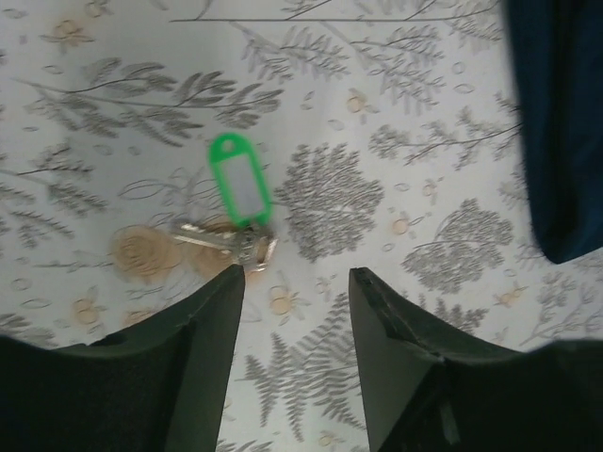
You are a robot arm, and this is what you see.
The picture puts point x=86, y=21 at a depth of 15.3cm.
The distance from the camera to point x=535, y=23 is 18.8cm.
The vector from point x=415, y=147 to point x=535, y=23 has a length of 8.7cm.
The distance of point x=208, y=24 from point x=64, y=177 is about 9.5cm.
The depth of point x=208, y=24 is 16.4cm.
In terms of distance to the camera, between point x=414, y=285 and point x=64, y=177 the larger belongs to point x=414, y=285.
